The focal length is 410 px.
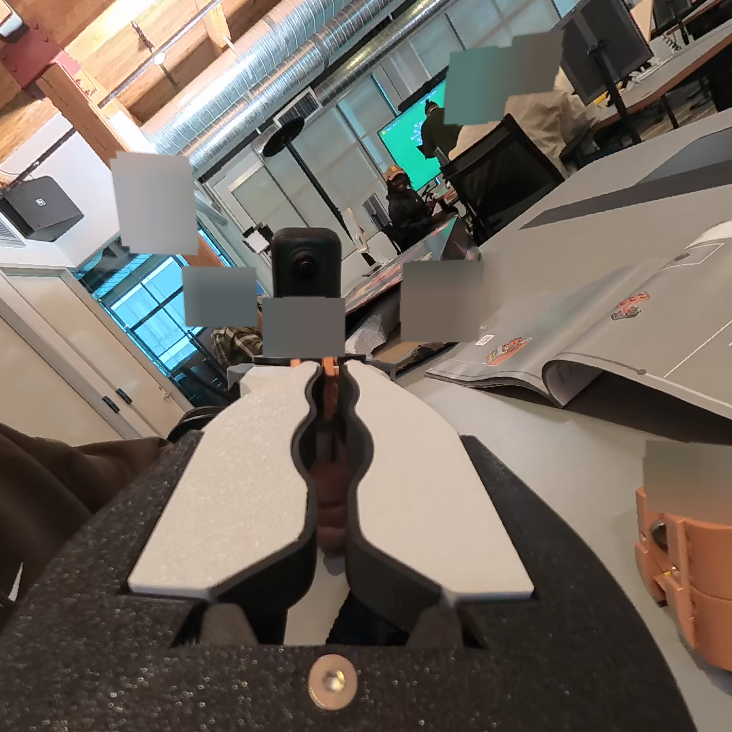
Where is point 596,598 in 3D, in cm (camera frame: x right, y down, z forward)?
(3.5, 3.7, 6.5)

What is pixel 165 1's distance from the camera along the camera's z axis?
3.655 m

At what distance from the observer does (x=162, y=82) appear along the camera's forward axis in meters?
4.562

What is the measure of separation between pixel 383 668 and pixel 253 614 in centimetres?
2.7

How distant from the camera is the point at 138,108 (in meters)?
4.608

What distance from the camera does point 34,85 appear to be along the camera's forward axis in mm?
2650

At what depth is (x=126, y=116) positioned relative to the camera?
398.4cm

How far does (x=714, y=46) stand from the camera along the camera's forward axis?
1.900 m

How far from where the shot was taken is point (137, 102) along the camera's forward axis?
454.6 centimetres

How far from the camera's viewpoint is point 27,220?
359.3 centimetres

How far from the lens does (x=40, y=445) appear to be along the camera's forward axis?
1.118 ft

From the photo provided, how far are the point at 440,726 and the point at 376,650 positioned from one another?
0.034 feet

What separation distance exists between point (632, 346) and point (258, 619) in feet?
0.679

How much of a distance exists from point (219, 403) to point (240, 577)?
14.593 feet

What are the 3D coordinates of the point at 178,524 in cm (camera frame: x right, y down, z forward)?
(-3.4, 2.9, 6.9)

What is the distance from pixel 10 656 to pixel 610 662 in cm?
8.1

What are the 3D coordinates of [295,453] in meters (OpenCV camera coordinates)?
(-0.016, 0.020, 0.089)
